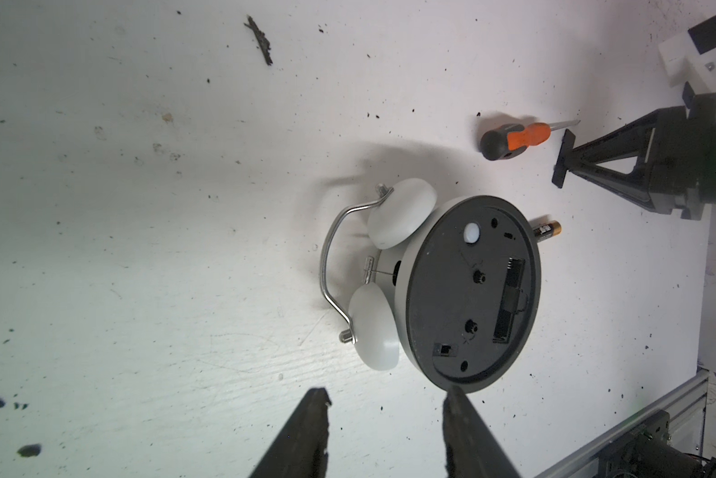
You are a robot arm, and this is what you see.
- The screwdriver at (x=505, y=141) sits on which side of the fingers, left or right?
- Right, no doubt.
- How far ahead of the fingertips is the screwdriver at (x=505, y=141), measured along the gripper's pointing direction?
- 0.176 metres in the pointing direction.
